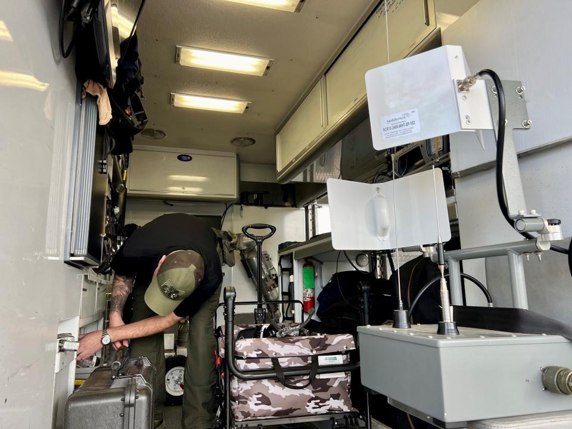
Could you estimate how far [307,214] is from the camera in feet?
15.3

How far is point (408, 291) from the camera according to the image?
1.71 metres

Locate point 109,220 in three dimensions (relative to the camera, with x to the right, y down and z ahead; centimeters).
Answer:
(-102, 3, 227)

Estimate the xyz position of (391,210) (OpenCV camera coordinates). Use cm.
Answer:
(33, -1, 124)

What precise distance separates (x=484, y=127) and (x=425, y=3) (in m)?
1.11

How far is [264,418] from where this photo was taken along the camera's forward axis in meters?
1.65

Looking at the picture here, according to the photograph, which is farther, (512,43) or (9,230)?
(512,43)

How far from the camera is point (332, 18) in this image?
2408 mm

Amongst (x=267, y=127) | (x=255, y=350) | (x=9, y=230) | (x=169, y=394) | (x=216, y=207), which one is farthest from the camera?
(x=216, y=207)

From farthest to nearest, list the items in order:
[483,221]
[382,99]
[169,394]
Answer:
[169,394], [483,221], [382,99]

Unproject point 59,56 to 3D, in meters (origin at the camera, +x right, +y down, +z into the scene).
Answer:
(-0.63, -0.44, 1.10)

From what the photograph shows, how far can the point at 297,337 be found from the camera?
5.71ft

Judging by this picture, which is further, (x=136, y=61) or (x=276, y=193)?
(x=276, y=193)

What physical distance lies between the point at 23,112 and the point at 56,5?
46 centimetres

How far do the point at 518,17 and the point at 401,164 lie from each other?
1.08 m

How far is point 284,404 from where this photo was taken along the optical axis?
164cm

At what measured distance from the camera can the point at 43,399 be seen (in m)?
1.00

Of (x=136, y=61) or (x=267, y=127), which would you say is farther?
(x=267, y=127)

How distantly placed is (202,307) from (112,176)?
0.99m

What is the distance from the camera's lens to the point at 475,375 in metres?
0.69

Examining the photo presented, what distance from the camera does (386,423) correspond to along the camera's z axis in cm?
184

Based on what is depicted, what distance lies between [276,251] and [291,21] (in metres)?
2.89

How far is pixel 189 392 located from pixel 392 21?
2.36m
